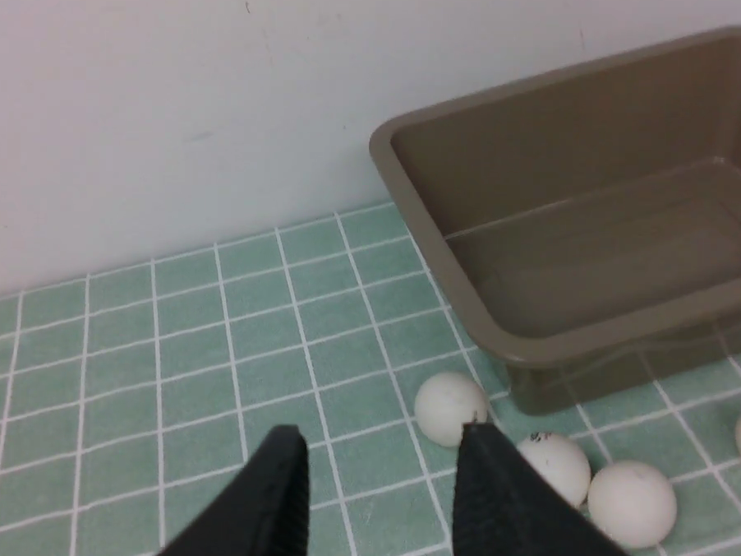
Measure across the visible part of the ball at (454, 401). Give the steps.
Real span ≈ 3.9 cm
Edges: (421, 431), (475, 383)
Span in the image = √((475 - 421)² + (431 - 383)²) = 72 px
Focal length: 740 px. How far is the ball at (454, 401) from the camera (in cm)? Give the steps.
Distance from the camera = focal length · real span / span in the image = 740 · 3.9 / 72 = 40.1 cm
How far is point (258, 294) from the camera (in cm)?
52.0
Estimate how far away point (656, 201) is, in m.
0.553
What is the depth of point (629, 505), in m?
0.345
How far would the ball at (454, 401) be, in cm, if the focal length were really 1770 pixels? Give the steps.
Distance from the camera = focal length · real span / span in the image = 1770 · 3.9 / 72 = 95.9 cm
